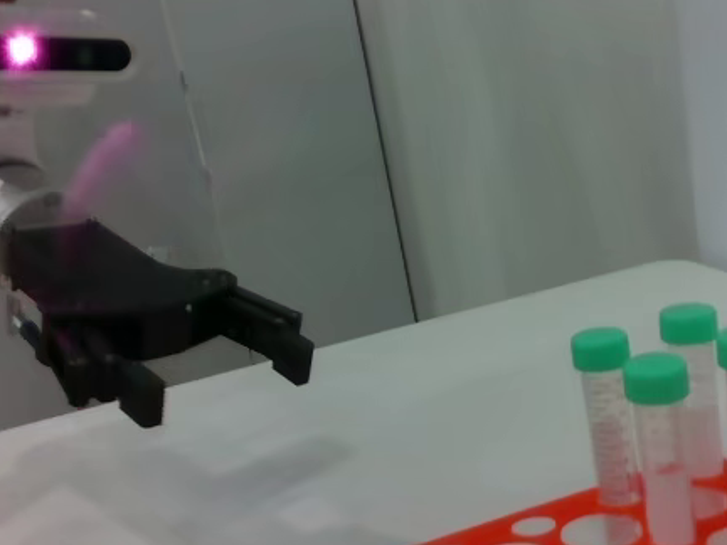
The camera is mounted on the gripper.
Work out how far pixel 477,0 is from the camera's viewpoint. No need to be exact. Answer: 134 centimetres
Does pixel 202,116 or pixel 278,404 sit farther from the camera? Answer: pixel 202,116
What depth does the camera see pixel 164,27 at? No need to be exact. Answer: 184 centimetres
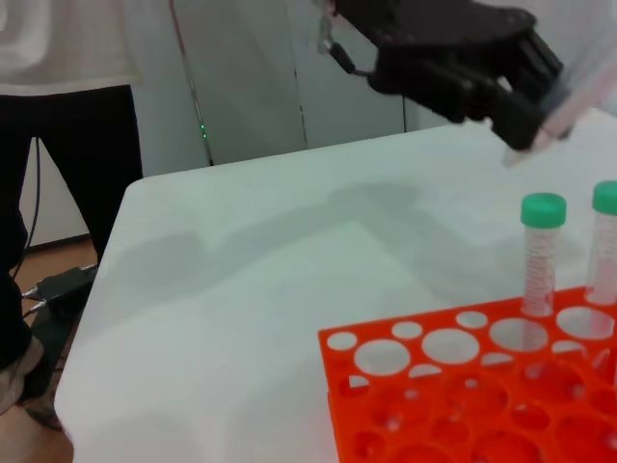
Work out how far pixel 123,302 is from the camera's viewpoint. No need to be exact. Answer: 50 centimetres
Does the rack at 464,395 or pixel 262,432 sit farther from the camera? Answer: pixel 262,432
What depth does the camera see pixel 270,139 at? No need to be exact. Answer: 195 centimetres
